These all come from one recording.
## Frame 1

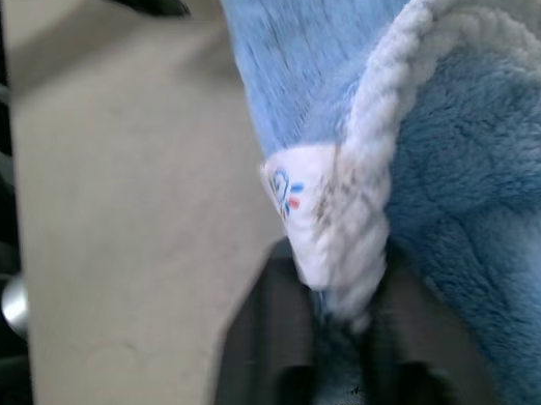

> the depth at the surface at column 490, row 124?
Close to 3.5 inches.
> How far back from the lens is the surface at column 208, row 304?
It's 6.3 inches away.
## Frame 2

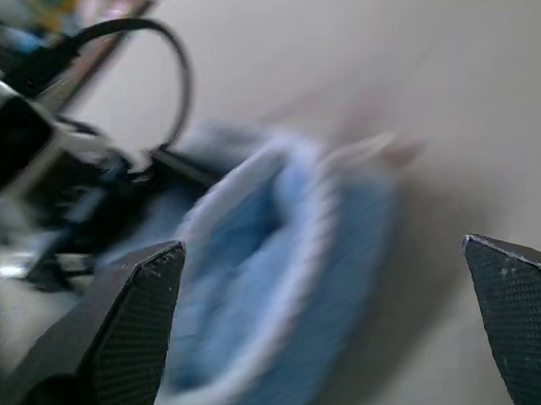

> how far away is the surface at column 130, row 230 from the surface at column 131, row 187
Straight line: 0.8 inches.
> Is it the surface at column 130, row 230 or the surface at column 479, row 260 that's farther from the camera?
The surface at column 130, row 230 lies farther out.
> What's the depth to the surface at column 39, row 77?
The depth is 6.8 inches.
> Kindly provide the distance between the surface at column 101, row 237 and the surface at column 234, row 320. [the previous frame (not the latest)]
Close to 6.1 inches.
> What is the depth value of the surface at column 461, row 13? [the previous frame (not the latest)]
3.0 inches or so.
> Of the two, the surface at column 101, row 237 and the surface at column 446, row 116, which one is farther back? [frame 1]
The surface at column 101, row 237 is farther.
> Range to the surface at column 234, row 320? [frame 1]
The depth is 2.5 inches.
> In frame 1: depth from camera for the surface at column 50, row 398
The surface at column 50, row 398 sits about 6.8 inches away.
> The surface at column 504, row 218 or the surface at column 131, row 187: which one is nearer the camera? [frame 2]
That would be the surface at column 504, row 218.
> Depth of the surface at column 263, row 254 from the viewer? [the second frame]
I'd say 6.0 inches.
